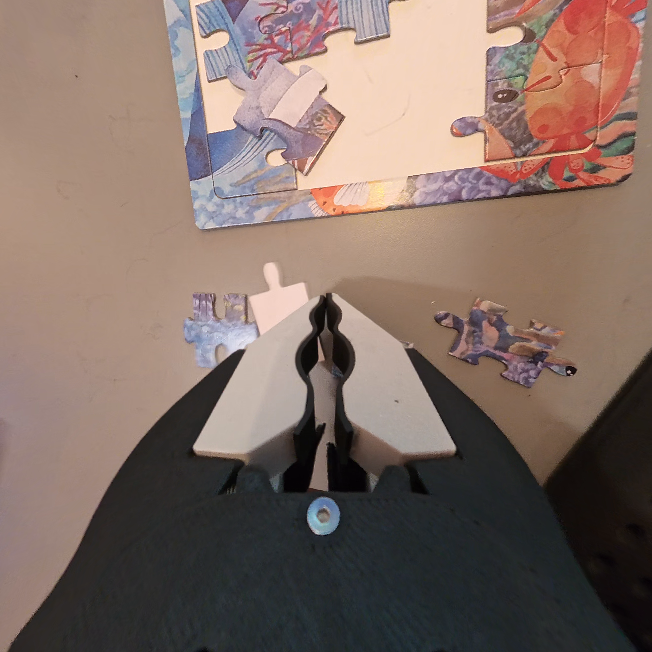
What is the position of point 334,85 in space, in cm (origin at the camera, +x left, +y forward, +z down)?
(-0.4, 13.8, -12.1)

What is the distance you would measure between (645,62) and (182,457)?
0.230 meters

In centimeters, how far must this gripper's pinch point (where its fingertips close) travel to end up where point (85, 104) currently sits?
17.5

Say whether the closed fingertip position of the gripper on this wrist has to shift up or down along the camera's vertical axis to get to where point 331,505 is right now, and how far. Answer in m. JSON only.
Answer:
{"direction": "down", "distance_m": 0.049}

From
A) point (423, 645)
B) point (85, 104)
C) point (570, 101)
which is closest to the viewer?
point (423, 645)

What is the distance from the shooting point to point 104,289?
6.83 inches

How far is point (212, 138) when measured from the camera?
149 millimetres

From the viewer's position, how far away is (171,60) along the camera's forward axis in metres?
0.145

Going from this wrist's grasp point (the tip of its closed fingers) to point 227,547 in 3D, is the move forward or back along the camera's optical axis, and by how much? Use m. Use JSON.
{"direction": "back", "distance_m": 0.106}

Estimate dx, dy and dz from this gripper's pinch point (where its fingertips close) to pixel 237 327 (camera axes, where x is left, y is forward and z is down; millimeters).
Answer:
(54, 14, 17)

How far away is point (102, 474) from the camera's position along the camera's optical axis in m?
0.199

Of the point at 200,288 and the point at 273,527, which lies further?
the point at 200,288

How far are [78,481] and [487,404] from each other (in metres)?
0.288

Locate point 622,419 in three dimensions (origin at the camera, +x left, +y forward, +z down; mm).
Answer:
(-147, 136, 47)

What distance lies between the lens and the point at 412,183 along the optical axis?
0.139 m

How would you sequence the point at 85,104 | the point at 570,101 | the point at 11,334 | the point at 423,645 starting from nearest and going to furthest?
the point at 423,645 < the point at 570,101 < the point at 85,104 < the point at 11,334

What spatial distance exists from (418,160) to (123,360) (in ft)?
0.700

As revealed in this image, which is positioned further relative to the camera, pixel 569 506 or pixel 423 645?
pixel 569 506

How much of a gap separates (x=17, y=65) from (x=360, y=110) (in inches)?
7.84

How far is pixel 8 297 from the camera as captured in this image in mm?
184

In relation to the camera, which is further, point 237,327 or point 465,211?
point 237,327

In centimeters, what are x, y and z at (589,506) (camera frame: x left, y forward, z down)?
(-13.3, 13.8, 9.1)

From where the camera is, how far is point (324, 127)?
5.50 inches

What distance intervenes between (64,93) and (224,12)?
4.06 inches

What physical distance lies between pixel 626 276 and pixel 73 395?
1.100 feet

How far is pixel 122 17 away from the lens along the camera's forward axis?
5.68 inches

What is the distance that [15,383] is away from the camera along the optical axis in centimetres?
19.6
